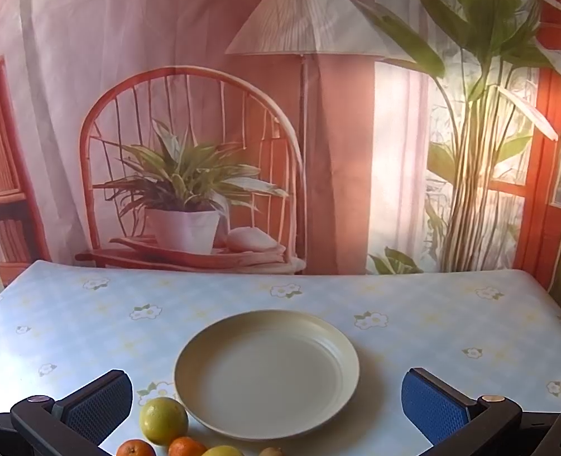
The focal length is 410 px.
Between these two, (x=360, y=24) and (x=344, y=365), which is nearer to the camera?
(x=344, y=365)

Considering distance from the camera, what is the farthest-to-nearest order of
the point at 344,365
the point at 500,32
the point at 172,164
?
the point at 172,164 > the point at 500,32 > the point at 344,365

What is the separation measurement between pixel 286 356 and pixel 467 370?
0.712ft

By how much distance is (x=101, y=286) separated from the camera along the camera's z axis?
2.058ft

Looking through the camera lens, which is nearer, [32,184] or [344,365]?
[344,365]

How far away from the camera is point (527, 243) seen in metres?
0.675

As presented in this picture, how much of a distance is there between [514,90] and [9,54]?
34.82 inches

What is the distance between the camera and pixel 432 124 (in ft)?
2.056

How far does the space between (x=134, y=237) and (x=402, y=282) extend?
1.627ft

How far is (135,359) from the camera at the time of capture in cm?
47.5

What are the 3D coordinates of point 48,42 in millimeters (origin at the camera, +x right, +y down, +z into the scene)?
(-403, -342, 605)

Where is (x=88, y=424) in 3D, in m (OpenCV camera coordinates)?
(-0.050, 0.050, 0.091)

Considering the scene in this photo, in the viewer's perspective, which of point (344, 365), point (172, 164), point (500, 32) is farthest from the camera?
point (172, 164)

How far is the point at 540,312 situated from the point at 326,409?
0.371 metres

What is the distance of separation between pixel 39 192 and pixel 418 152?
71.2 centimetres

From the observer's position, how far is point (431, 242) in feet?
2.350

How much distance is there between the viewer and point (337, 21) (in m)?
0.569

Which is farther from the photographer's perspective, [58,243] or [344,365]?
[58,243]

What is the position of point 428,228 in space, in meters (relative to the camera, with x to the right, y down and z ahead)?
(0.262, -0.004, 0.706)

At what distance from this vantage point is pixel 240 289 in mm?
617

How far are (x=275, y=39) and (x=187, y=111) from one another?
181mm

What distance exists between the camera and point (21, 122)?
2.211 ft

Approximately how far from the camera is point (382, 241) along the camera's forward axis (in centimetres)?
72.9
